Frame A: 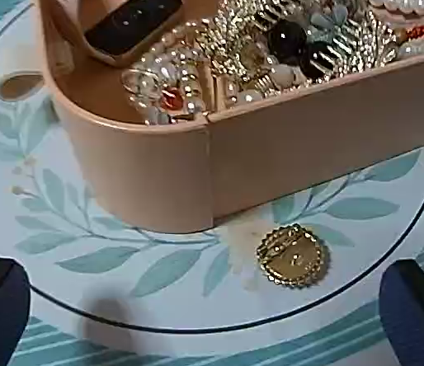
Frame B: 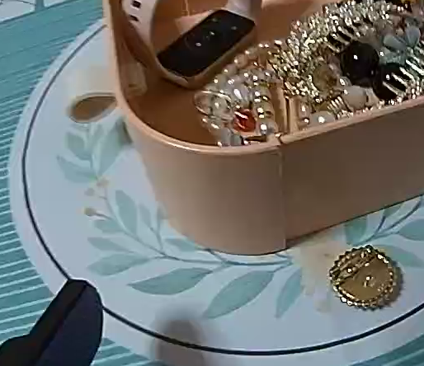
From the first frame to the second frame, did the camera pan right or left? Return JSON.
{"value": "left"}
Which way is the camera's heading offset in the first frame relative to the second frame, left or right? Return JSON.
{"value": "right"}
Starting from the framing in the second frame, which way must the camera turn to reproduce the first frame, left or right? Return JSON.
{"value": "right"}
